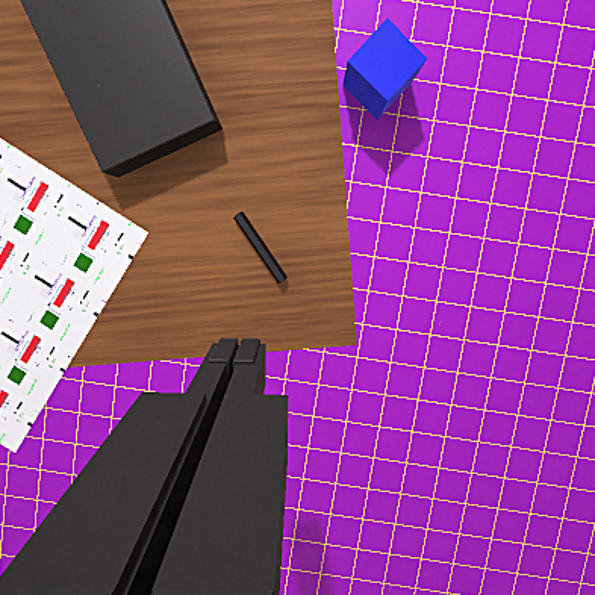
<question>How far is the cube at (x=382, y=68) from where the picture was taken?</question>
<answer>Depth: 20.5 centimeters.</answer>
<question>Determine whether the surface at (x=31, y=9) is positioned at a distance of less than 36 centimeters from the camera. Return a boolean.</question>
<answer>true</answer>
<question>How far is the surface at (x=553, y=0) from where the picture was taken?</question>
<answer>I'd say 22.4 centimeters.</answer>
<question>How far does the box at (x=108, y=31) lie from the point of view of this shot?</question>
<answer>Approximately 22.0 centimeters.</answer>
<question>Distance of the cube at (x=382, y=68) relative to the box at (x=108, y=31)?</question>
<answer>Close to 18.3 centimeters.</answer>
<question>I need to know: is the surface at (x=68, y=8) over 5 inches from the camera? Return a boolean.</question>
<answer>true</answer>
